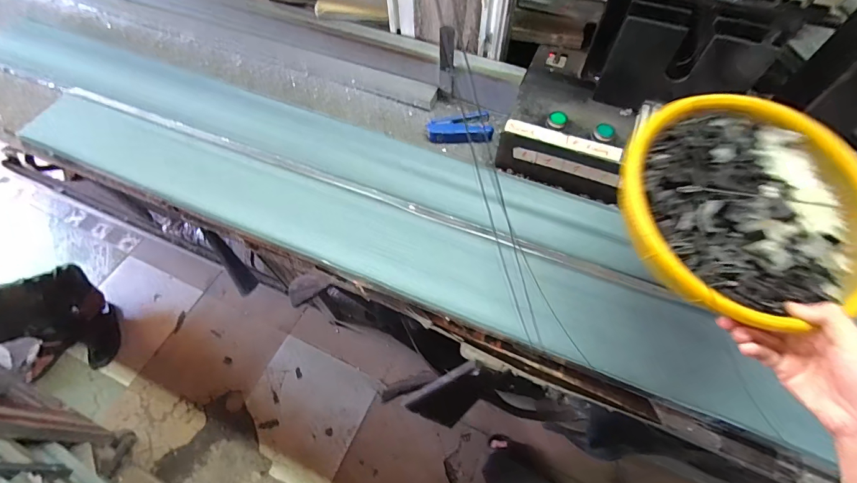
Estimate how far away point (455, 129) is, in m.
0.651
